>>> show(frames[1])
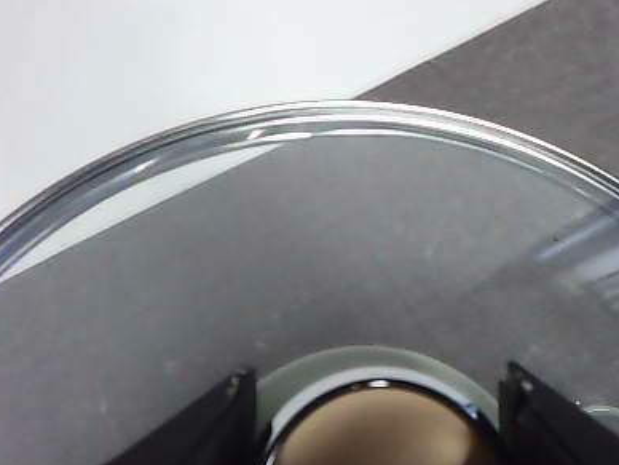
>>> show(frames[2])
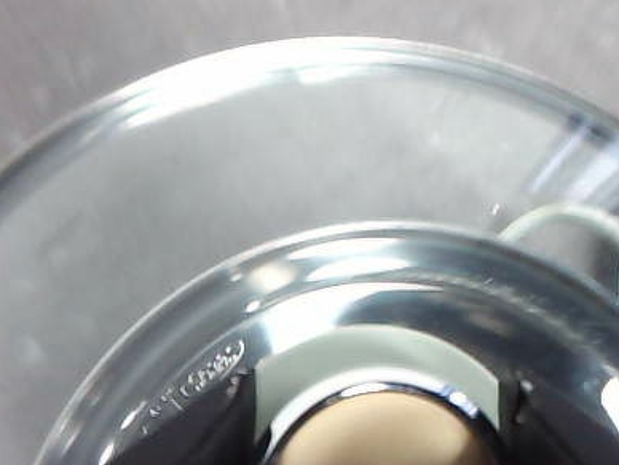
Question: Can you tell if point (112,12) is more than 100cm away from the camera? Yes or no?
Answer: No

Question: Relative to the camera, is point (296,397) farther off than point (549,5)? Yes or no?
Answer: No

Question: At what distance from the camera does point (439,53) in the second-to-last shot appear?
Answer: 84.2cm

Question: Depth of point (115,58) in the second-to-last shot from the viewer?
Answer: 66.6cm

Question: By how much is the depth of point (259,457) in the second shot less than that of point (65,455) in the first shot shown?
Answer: 49.2cm

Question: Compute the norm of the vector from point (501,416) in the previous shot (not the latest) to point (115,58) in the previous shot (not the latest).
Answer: 61.2cm

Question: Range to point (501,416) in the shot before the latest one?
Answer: 11.9cm

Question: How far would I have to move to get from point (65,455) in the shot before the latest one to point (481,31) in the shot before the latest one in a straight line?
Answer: 62.6cm

